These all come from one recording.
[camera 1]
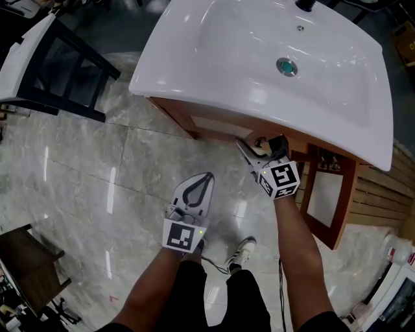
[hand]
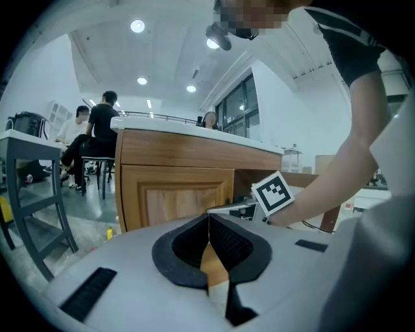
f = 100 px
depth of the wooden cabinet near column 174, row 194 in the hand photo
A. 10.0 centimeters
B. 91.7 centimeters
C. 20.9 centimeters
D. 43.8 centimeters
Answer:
C. 20.9 centimeters
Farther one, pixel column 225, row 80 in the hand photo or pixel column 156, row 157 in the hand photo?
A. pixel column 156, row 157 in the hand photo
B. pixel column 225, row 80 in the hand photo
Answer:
B. pixel column 225, row 80 in the hand photo
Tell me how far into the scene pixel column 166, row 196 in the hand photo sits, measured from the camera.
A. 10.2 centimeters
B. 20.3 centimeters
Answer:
B. 20.3 centimeters
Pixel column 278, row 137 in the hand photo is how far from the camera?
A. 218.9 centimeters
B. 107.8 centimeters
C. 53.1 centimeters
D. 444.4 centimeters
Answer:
A. 218.9 centimeters
